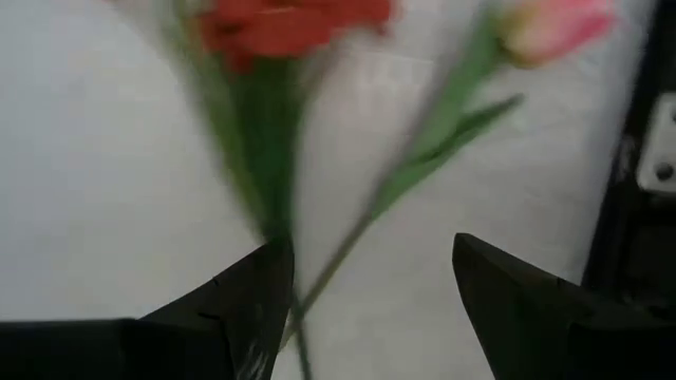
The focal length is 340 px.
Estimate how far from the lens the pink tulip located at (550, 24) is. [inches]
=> Measured from the camera, the pink tulip located at (550, 24) is 6.1 in away.
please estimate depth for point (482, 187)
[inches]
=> From the viewpoint of this photo, point (482, 187) is 7.7 in away.
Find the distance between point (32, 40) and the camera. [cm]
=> The range from the camera to point (32, 40) is 15.9 cm.
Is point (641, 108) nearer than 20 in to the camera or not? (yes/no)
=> yes
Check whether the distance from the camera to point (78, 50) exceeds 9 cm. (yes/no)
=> yes
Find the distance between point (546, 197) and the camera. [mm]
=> Relative to the camera, point (546, 197) sits at a depth of 201 mm.
